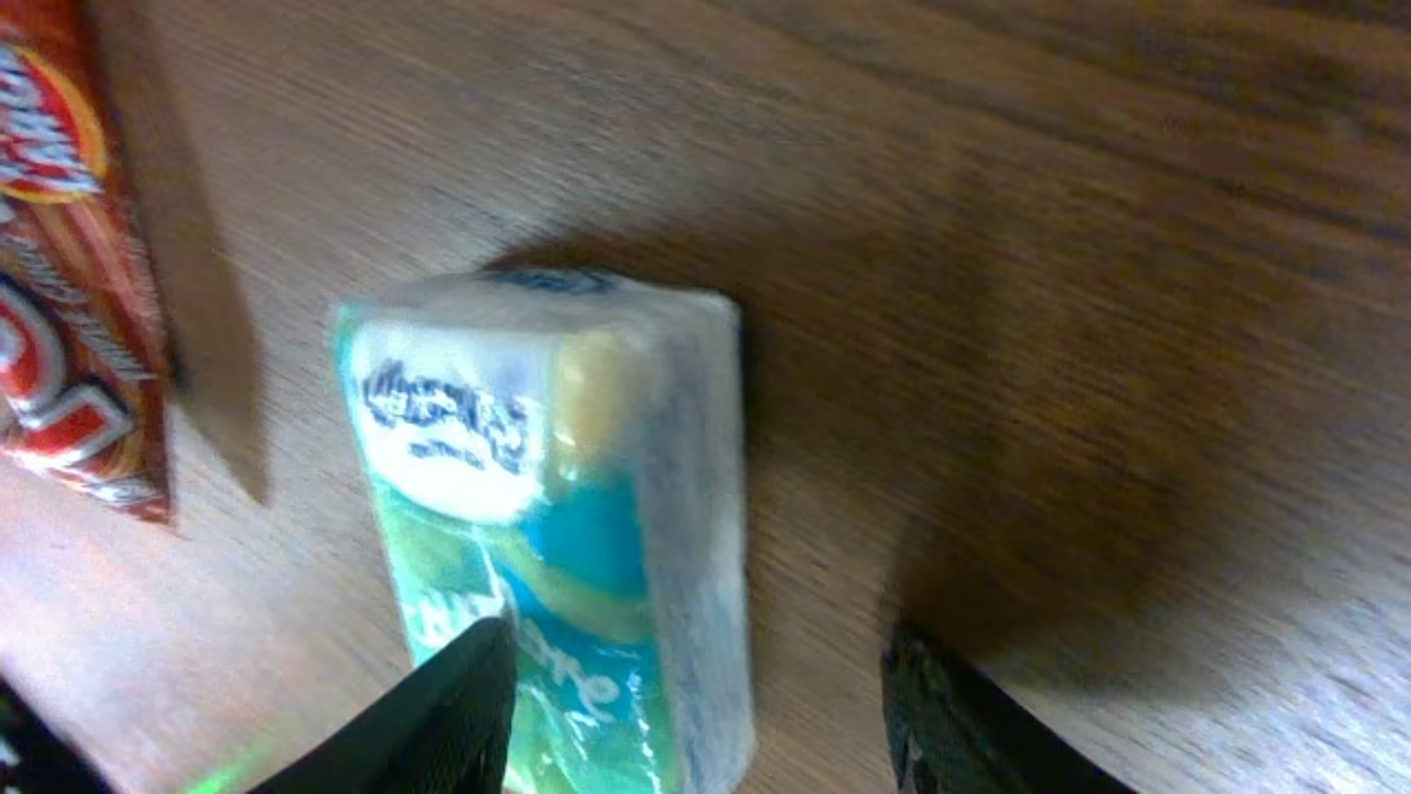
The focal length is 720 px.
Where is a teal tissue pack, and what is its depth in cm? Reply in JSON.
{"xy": [541, 382], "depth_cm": 7.2}
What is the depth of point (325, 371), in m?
0.146
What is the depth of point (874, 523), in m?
0.091
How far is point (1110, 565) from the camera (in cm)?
7.7
